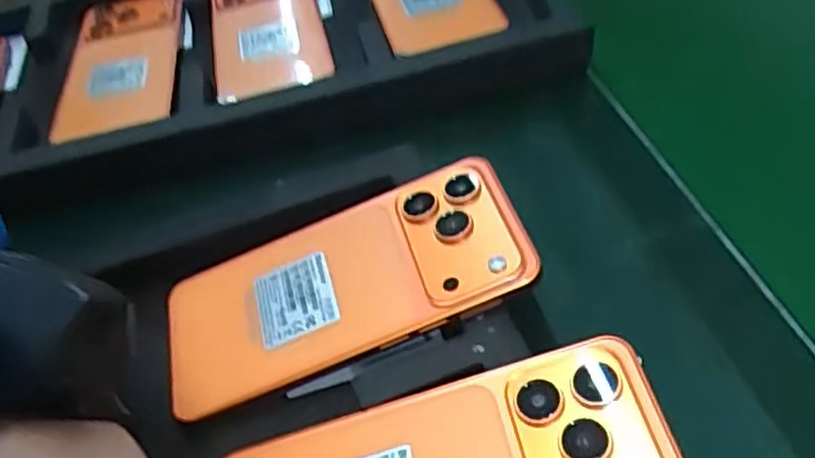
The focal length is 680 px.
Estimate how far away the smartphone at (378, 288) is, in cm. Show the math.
Edges: (170, 365), (518, 216)
True size across the line of sight ≈ 16.6 cm
Size in pixels = √((518 - 170)² + (365 - 216)²) = 379 px
Distance = focal length × true size / size in pixels = 680 × 16.6 / 379 = 29.8 cm
